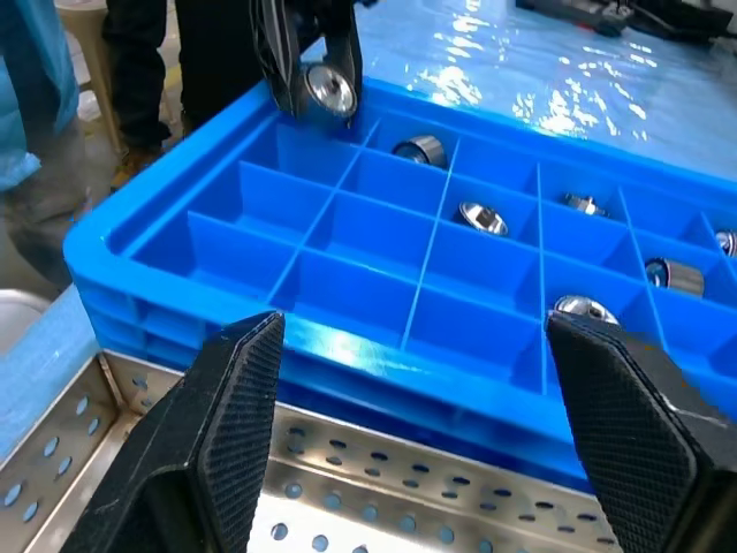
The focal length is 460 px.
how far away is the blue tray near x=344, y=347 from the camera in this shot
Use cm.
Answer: 13.9 centimetres
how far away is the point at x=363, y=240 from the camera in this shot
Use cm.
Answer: 24.2 centimetres
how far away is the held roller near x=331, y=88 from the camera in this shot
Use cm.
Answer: 24.4 centimetres
